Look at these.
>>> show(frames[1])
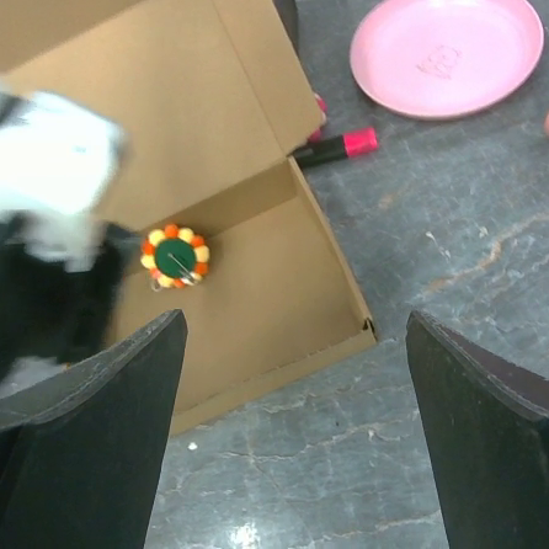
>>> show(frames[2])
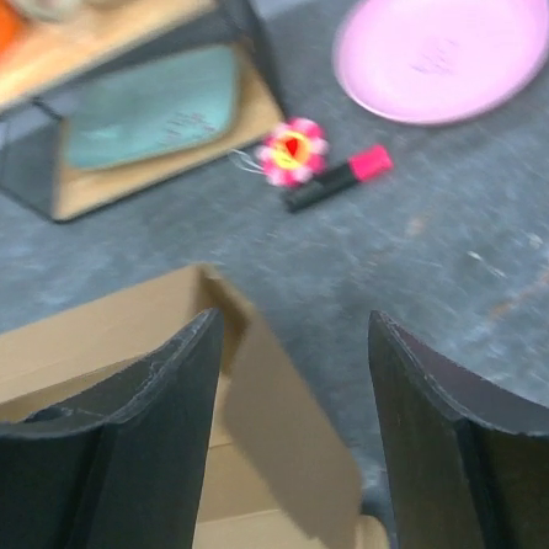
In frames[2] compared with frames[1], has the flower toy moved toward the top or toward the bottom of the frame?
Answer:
toward the top
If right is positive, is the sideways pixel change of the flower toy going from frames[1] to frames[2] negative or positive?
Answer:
positive
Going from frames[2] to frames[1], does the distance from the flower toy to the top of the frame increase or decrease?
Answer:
increase
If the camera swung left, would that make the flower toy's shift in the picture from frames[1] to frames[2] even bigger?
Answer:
yes
